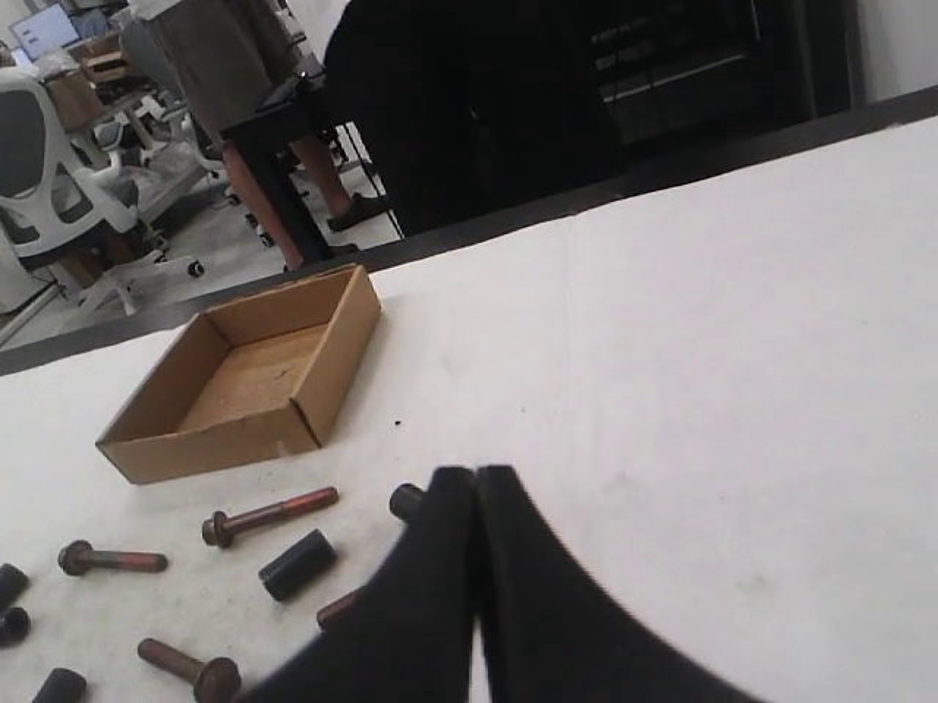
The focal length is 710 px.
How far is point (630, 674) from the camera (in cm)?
6.3
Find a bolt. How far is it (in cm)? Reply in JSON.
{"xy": [270, 514], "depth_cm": 38.7}
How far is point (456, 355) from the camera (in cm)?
45.4
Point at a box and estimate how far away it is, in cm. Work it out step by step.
Pixel: (205, 447)
Edges: (109, 423), (366, 348)
Apparent span = √((366 − 109)² + (423 − 348)²) = 268 px
Physical span ≈ 17.6 cm
Distance = focal length × physical span ÷ apparent span = 710 × 17.6 ÷ 268 = 46.6 cm
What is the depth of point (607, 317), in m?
0.43
